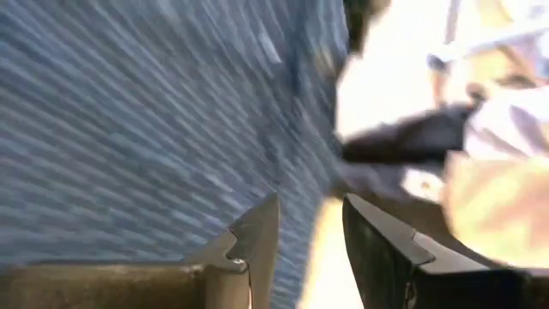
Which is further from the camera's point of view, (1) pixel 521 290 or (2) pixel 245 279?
(2) pixel 245 279

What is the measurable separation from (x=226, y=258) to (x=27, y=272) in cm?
3.2

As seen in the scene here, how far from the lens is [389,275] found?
66 mm

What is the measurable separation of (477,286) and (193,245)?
0.174 meters

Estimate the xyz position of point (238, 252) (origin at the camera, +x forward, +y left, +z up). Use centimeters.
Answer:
(6.1, 0.8, -2.1)

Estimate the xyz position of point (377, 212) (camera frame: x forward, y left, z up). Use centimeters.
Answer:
(8.5, -3.1, -1.7)

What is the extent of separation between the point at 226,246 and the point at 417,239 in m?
0.046

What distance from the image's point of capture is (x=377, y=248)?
0.072 m

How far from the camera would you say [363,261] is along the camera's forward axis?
0.267 feet

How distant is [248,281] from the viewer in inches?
2.32

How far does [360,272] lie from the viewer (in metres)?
0.084

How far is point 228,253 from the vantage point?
6.1 centimetres

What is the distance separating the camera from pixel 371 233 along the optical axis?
7.6cm

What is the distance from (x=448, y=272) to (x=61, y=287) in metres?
0.058

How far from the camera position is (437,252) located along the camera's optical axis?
0.061m

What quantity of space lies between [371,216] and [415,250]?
0.020 meters

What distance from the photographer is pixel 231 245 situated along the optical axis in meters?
0.065

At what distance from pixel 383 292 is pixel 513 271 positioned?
0.041 meters

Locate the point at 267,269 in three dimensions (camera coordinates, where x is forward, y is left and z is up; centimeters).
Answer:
(8.1, 0.3, -3.3)
